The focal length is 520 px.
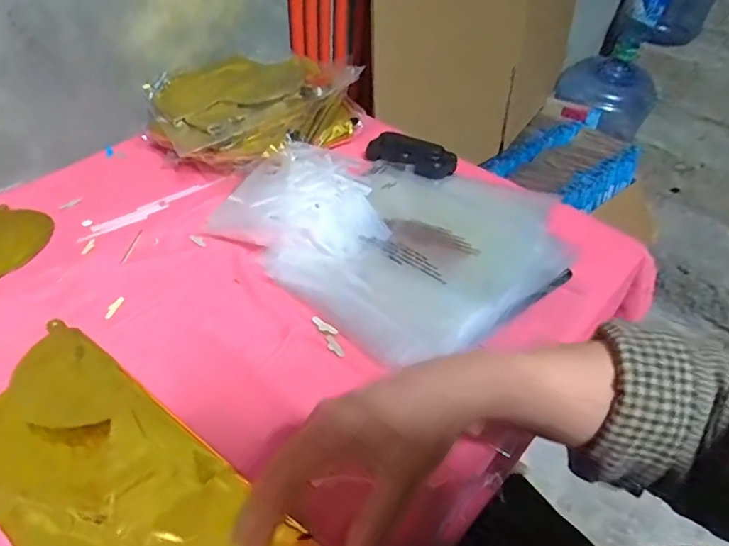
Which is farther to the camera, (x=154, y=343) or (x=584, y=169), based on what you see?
(x=584, y=169)

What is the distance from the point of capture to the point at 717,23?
4.000 feet

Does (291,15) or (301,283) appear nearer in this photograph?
(301,283)

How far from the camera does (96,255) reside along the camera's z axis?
0.536 metres

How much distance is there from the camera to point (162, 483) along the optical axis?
0.364 metres

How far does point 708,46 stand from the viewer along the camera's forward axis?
4.317 ft

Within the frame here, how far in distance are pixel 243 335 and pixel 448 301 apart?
190 millimetres

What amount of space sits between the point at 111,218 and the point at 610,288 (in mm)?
539

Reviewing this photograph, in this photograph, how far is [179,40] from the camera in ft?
2.215

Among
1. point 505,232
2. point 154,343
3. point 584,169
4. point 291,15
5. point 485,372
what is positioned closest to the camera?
point 485,372

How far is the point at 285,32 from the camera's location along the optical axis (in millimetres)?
797

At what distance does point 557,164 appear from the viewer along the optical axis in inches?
46.41

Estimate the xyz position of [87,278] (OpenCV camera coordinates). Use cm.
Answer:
(-28.5, 0.6, 51.5)

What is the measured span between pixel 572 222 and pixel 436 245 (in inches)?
5.98

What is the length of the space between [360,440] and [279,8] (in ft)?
2.340

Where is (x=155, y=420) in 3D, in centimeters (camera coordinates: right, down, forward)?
(-16.5, 11.6, 39.8)

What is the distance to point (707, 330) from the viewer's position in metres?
1.411

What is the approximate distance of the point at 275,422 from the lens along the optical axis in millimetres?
411

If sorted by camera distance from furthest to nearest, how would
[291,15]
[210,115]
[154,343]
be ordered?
1. [291,15]
2. [210,115]
3. [154,343]

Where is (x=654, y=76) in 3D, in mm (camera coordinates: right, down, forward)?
(765, -521, 1422)

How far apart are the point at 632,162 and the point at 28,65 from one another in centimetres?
121.2

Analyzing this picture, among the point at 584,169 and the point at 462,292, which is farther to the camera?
the point at 584,169

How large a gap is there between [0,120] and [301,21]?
17.95 inches
